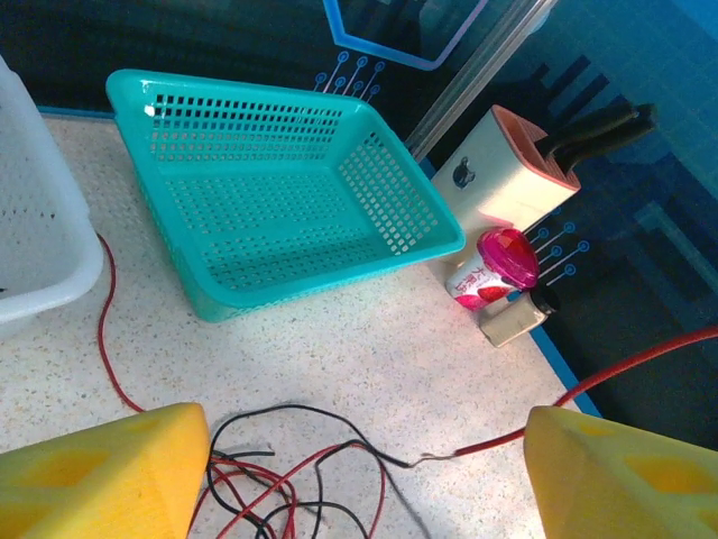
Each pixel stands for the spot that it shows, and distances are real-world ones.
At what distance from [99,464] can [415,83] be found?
763 millimetres

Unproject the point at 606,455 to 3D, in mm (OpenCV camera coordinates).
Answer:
(39, 29, 68)

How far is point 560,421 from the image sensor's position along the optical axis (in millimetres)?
80

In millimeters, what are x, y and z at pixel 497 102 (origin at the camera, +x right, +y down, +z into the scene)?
(239, -286, 749)

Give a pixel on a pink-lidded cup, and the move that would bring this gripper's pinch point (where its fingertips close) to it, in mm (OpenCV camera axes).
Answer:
[494, 264], offset (174, -40, 471)

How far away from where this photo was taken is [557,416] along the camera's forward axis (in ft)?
0.270

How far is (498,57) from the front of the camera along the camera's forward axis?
28.30 inches

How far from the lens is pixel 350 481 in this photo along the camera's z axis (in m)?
0.401

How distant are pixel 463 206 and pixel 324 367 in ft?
0.988

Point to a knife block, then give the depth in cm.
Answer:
[505,168], 54.7 cm

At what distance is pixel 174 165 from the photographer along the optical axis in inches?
19.29

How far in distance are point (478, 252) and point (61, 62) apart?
52.4cm

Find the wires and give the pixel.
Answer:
(281, 477)

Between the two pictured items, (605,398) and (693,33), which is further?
(605,398)

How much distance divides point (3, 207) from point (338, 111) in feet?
1.278

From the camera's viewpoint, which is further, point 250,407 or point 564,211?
point 564,211

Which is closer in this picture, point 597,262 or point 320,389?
point 320,389

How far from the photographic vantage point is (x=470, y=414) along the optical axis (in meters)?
0.526

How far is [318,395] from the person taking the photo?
1.424 feet

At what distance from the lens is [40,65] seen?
440 mm
